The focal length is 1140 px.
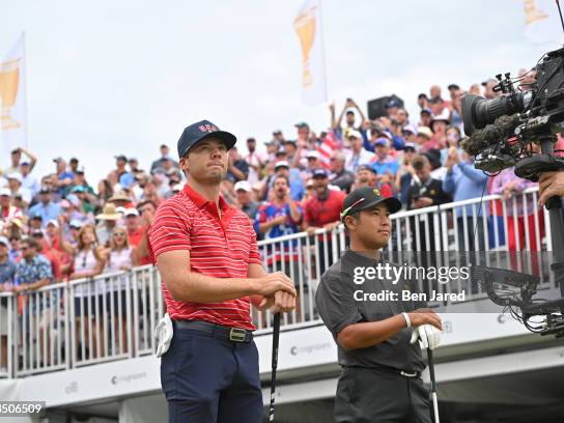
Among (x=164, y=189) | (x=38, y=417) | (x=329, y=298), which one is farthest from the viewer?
(x=164, y=189)

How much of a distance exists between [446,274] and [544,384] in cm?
727

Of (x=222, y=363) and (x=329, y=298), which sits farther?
(x=329, y=298)

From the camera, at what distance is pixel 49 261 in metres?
14.7

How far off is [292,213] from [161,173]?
701 cm

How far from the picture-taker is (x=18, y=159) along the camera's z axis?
2074 centimetres

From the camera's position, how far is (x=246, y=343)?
5578mm

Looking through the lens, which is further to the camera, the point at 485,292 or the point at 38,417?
the point at 38,417

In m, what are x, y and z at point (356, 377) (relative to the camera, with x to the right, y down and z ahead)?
(0.41, 0.92, 6.29)

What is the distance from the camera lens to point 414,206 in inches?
472

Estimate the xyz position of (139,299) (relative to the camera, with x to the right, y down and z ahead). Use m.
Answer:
(-1.69, 1.04, 13.56)

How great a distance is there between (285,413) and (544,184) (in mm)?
8380

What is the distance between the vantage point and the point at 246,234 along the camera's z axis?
5828 millimetres

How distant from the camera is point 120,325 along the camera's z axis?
13.5 meters

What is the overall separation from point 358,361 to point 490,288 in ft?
3.02

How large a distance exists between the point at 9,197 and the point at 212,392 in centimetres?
1447

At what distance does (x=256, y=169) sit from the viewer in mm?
18095

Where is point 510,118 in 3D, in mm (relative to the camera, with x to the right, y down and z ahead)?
(1160, -471, 5799)

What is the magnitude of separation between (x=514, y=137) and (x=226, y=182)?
1000 cm

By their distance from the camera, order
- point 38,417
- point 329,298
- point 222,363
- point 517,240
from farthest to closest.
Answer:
1. point 38,417
2. point 517,240
3. point 329,298
4. point 222,363

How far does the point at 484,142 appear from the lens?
5877mm

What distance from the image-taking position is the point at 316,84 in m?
19.0

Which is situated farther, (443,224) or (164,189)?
(164,189)
